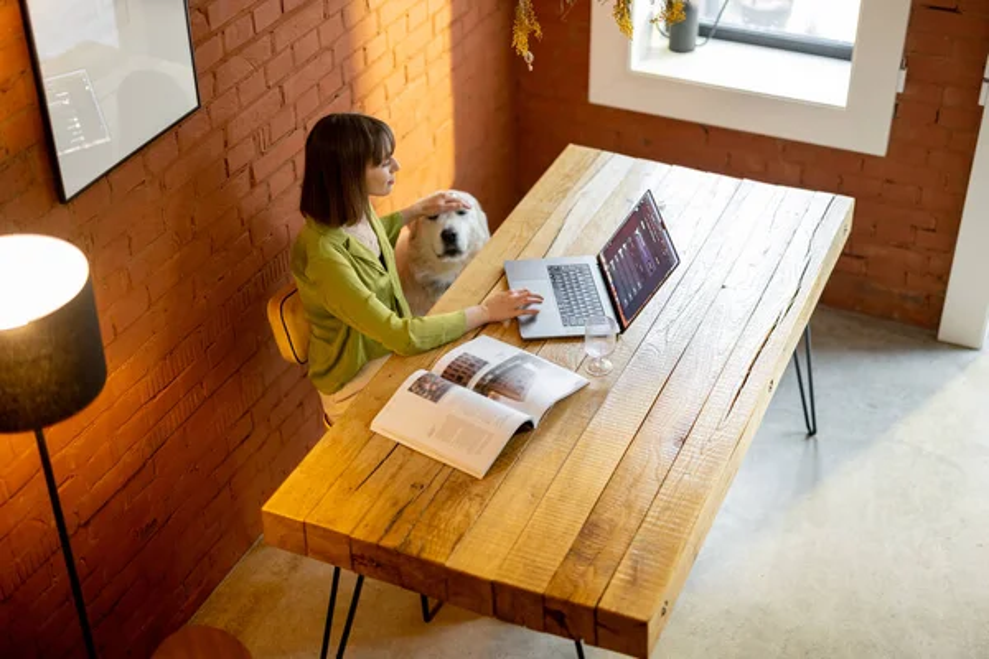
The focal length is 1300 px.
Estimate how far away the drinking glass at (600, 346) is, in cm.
290.2
